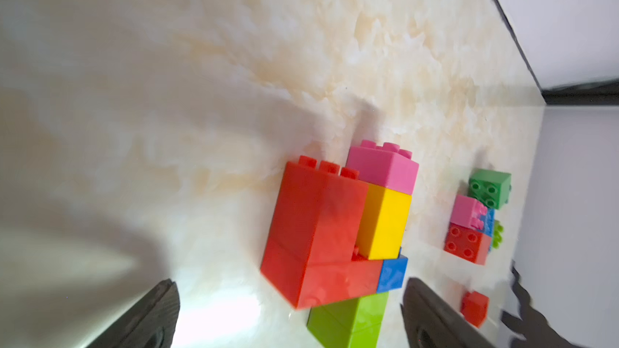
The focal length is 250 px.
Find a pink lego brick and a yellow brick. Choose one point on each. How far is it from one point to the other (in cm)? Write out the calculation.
Pink lego brick: pixel (387, 169), depth ~ 14.5 cm
Yellow brick: pixel (387, 205), depth ~ 14.7 cm
Difference across the image ~ 2.1 cm
Depth difference = 14.7 - 14.5 = 0.2 cm
Straight-line distance = sqrt(difference across the image**2 + depth difference**2) = sqrt(2.1**2 + 0.2**2) = 2.1 cm
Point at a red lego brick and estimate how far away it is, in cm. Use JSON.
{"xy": [467, 243], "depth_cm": 27.5}
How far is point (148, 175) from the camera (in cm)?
9.5
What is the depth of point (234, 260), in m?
0.12
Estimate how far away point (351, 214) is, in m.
0.12
